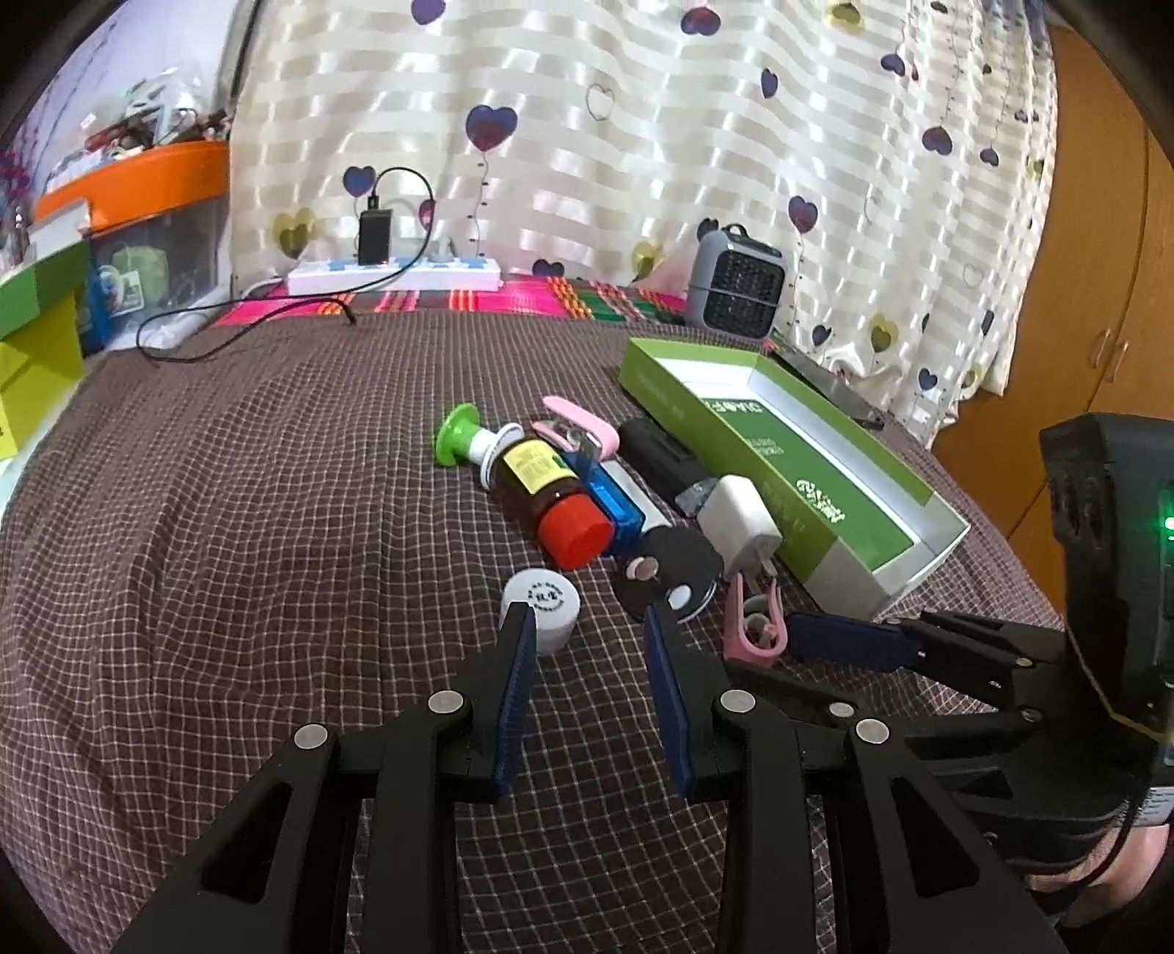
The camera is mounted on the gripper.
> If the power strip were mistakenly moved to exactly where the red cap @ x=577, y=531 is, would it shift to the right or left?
right
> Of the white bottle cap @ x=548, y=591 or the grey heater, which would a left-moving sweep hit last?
the white bottle cap
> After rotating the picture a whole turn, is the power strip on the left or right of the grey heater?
left
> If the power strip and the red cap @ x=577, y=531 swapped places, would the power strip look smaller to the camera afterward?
no
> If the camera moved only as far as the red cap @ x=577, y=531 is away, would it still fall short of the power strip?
yes
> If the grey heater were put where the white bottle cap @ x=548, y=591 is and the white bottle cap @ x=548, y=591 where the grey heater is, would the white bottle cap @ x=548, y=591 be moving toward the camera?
no
